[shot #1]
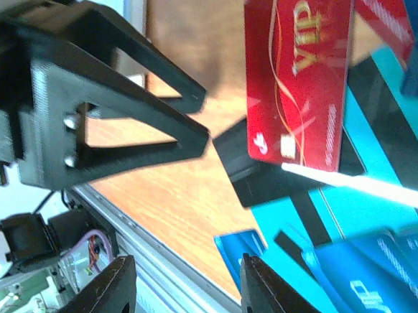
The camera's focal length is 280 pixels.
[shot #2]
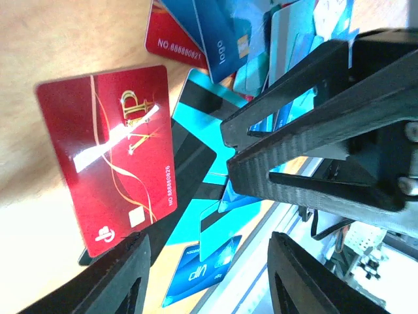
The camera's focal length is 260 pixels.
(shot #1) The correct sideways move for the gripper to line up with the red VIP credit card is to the right.
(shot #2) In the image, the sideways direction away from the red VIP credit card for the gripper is right.
